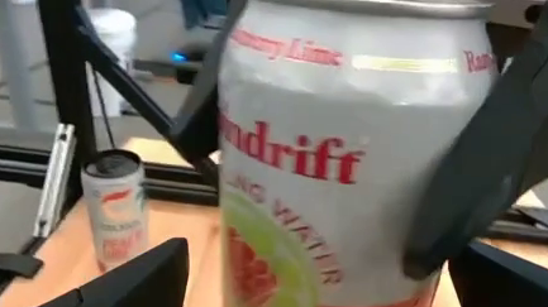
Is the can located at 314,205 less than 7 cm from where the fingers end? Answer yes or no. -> yes
